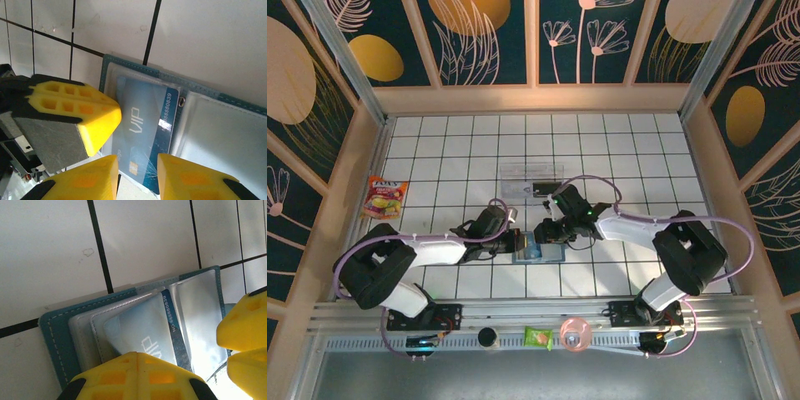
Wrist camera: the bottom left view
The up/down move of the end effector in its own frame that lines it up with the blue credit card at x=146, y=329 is 0.011 metres up.
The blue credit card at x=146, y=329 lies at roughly 0.103 metres from the camera.
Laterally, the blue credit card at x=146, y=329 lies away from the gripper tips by 0.007 metres to the right.
